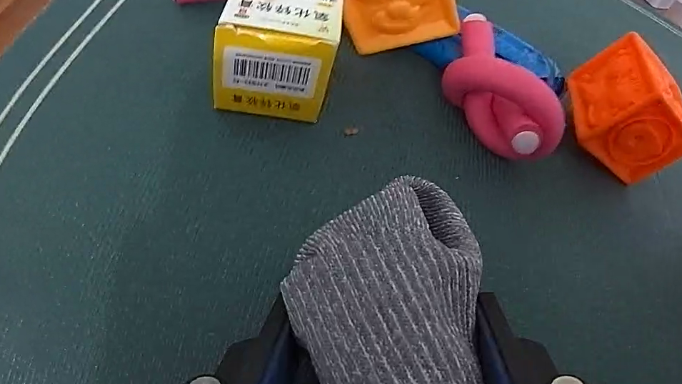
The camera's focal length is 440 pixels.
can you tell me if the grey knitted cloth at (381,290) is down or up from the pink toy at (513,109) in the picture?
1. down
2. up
1
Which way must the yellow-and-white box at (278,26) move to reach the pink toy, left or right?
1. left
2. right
2
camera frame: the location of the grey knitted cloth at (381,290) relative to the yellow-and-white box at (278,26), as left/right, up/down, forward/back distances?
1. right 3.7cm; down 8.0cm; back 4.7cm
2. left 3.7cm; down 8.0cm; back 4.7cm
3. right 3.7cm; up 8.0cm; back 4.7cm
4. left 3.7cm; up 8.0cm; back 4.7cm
1
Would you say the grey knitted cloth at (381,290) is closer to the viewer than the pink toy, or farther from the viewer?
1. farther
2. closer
2
